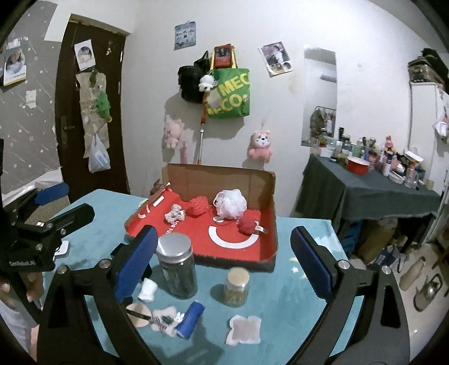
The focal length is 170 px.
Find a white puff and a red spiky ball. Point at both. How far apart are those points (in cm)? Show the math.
White puff: pixel (231, 203), depth ≈ 48.9 cm
Red spiky ball: pixel (198, 206), depth ≈ 49.0 cm
Offset in the image plane ≈ 9.5 cm
Depth offset = 49.0 - 48.9 = 0.1 cm
Straight-line distance = √(offset in the image plane² + depth offset²) = √(9.5² + 0.1²) = 9.5 cm
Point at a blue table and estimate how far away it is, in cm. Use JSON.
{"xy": [297, 283], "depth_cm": 28.5}
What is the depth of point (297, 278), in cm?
30.0
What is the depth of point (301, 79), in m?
1.099
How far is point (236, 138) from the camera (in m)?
1.382
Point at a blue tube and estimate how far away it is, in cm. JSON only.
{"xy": [189, 318], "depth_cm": 20.4}
